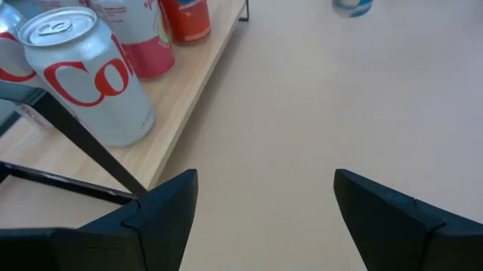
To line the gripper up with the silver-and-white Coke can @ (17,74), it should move 21 cm left and 4 cm up.
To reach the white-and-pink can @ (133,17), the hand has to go left.
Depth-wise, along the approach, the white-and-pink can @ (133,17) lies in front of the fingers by 18 cm.
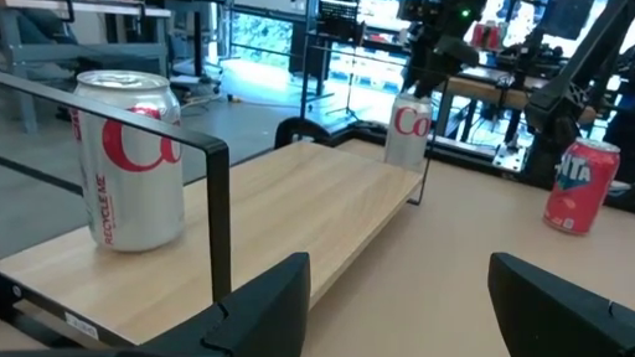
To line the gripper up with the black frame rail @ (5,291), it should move 26 cm left and 10 cm down.
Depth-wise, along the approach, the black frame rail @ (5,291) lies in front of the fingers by 14 cm.
